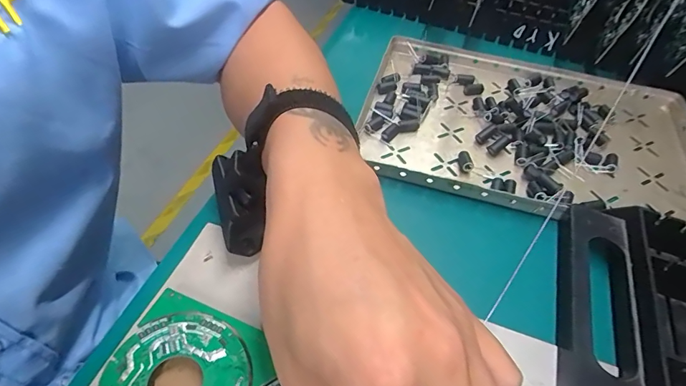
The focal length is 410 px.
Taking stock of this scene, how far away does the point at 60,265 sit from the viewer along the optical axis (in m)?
0.287

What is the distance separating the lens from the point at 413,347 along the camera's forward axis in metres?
0.135

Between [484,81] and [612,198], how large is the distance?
15.7 centimetres

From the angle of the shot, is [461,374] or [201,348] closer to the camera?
[461,374]

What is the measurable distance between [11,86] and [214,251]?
0.138 m

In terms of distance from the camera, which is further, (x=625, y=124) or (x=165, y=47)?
(x=625, y=124)

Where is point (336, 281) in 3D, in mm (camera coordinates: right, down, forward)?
(-2, 32, 148)

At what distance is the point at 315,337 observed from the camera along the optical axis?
14.1 centimetres

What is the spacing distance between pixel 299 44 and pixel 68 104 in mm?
150

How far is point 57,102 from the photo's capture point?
239 mm

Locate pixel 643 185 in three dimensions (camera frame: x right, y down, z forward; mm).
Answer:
(236, -6, 329)

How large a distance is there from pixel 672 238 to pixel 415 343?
241mm

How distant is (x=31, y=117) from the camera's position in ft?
0.748

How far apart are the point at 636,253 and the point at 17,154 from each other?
0.365 m

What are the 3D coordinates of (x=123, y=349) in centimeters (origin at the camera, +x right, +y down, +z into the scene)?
(-11.0, 7.9, 20.4)

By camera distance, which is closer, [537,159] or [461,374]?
[461,374]

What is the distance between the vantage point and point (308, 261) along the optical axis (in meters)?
0.156

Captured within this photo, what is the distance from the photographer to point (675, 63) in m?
0.404

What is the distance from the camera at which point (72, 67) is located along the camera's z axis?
24.1cm

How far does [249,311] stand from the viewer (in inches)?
9.42

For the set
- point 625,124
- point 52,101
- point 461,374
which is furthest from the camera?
point 625,124

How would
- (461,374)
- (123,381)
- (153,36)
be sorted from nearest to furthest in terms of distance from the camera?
(461,374)
(123,381)
(153,36)

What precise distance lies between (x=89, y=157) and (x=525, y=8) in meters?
0.436
